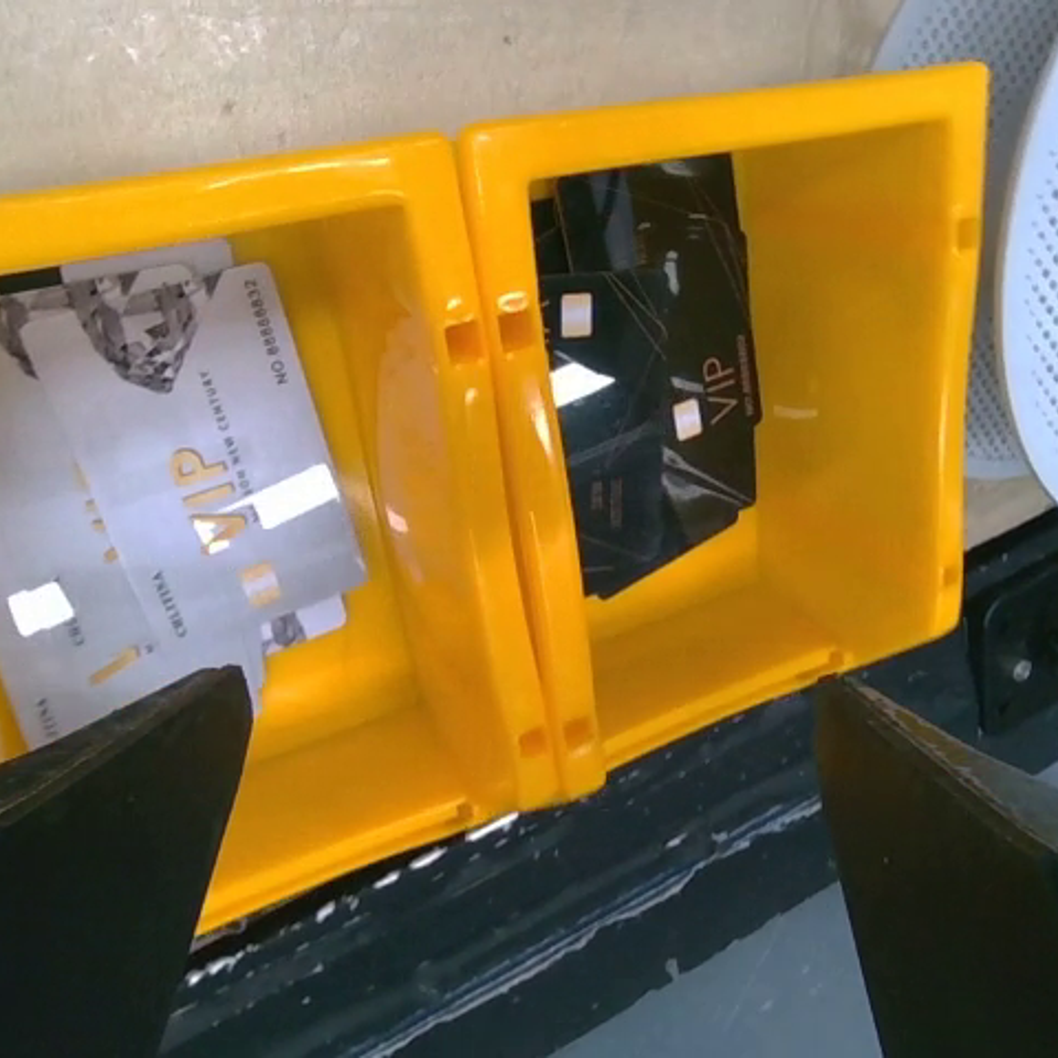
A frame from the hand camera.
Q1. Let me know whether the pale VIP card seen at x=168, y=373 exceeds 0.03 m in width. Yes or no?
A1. Yes

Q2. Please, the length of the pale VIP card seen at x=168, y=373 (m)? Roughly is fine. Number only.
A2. 0.09

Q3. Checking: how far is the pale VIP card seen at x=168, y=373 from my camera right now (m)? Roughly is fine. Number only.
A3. 0.22

